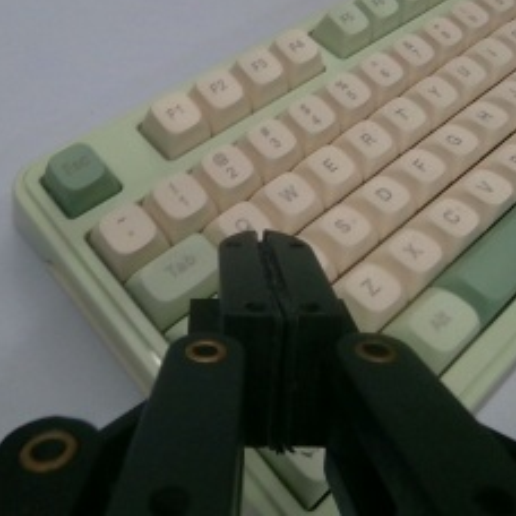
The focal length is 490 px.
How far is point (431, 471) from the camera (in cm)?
4.8
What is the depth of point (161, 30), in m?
0.252
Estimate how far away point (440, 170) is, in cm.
15.9
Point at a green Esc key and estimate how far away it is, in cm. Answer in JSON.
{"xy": [80, 177], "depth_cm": 14.8}
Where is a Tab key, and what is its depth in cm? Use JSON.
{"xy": [182, 272], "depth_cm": 13.7}
